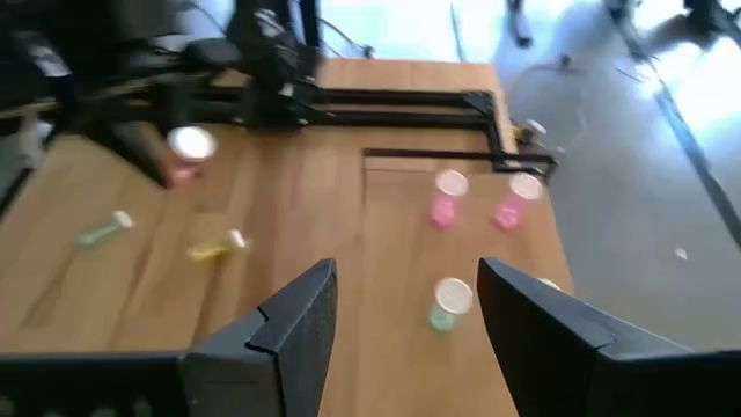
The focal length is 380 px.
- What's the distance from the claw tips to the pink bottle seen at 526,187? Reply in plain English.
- 9.9 in from the fingertips.
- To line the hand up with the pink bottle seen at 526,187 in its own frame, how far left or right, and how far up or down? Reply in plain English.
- You'd move 4.7 in right and 1.6 in down.
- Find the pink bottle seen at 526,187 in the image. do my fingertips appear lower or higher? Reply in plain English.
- The fingertips are lower in the image.
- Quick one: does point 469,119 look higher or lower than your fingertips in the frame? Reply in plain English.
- In the frame, point 469,119 appears higher than the fingertips.
